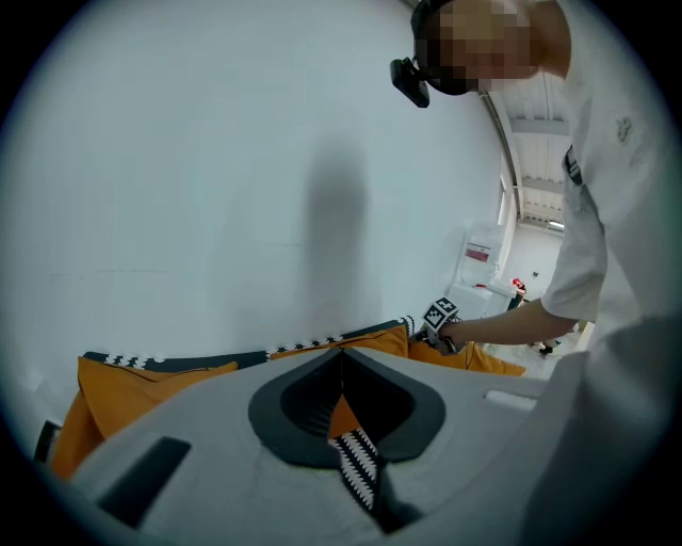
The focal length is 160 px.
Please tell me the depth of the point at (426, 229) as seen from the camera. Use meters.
0.766 meters

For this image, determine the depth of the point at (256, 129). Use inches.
11.9 inches

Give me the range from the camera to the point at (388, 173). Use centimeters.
54.3 centimeters

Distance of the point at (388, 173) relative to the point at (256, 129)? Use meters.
0.463 meters

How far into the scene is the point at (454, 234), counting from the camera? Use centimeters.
95.3 centimeters

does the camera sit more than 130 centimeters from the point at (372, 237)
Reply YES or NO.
NO

